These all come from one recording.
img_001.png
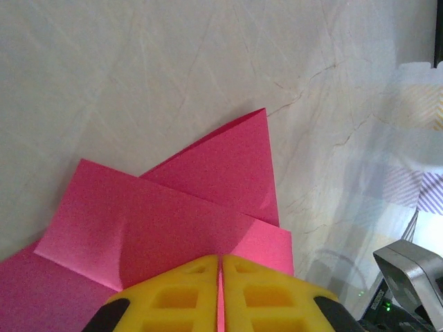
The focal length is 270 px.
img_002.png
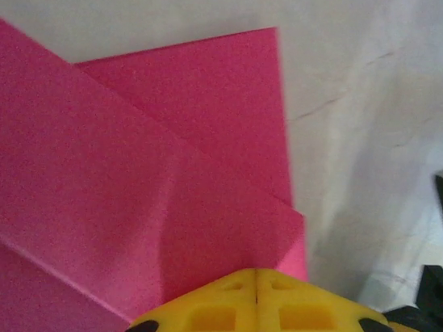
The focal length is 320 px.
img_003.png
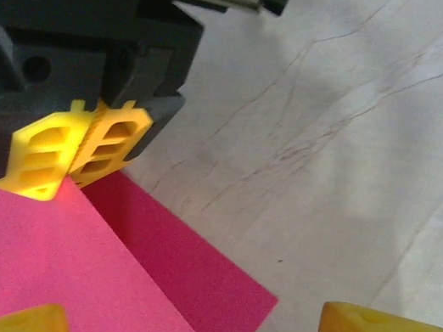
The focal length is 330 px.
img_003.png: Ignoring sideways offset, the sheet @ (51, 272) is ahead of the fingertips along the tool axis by 4 cm.
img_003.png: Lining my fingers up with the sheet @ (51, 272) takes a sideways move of 6 cm to the left.
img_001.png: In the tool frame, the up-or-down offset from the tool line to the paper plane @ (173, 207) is 3 cm up.
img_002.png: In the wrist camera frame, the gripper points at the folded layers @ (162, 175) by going up.
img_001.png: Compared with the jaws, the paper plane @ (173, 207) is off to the left.
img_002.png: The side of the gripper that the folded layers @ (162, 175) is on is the left.
